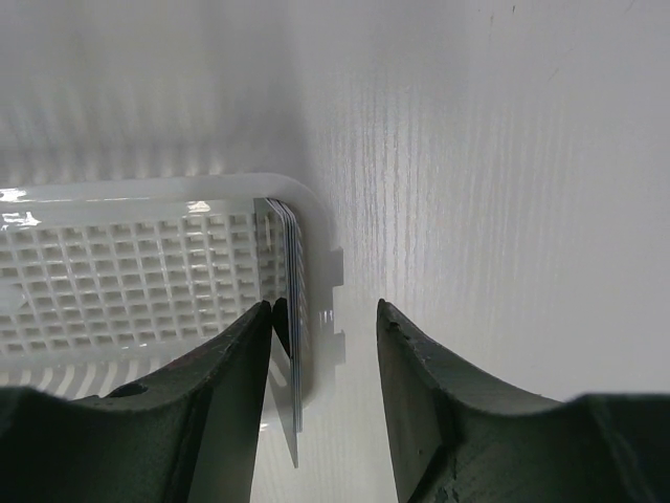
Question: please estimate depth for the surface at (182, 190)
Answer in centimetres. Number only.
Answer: 16.5

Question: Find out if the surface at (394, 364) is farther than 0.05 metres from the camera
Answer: Yes

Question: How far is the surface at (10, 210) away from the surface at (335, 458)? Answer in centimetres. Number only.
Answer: 20.1

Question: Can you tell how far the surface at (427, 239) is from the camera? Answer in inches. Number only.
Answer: 7.5

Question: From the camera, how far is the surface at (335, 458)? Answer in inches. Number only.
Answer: 9.3

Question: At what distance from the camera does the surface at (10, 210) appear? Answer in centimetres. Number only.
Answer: 15.9

